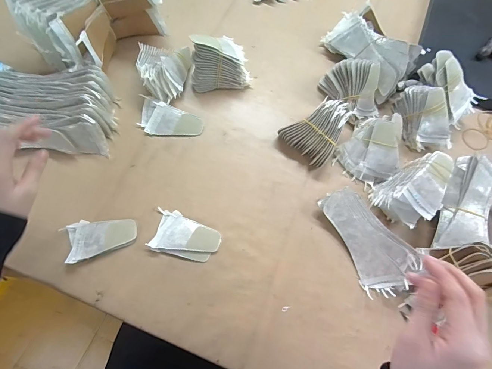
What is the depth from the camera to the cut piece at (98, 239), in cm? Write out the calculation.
Edges: (70, 244), (136, 223)
Real size across the view ~ 10.6 cm
Size in pixels = sqrt((136 - 70)**2 + (244 - 223)**2) = 69 px
Focal length ~ 280 px
Depth = focal length * real size / size in pixels = 280 * 10.6 / 69 = 43.0 cm
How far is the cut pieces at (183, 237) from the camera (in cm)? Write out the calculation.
Edges: (157, 228), (218, 248)
Real size across the view ~ 10.0 cm
Size in pixels = sqrt((218 - 157)**2 + (248 - 228)**2) = 64 px
Depth = focal length * real size / size in pixels = 280 * 10.0 / 64 = 43.8 cm
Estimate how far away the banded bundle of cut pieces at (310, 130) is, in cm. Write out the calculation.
Edges: (349, 103), (301, 155)
Real size across the view ~ 12.3 cm
Size in pixels = sqrt((349 - 301)**2 + (155 - 103)**2) = 71 px
Depth = focal length * real size / size in pixels = 280 * 12.3 / 71 = 48.5 cm
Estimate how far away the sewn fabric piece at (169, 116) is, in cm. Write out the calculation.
Edges: (142, 109), (201, 133)
Real size across the view ~ 11.6 cm
Size in pixels = sqrt((201 - 142)**2 + (133 - 109)**2) = 64 px
Depth = focal length * real size / size in pixels = 280 * 11.6 / 64 = 50.8 cm
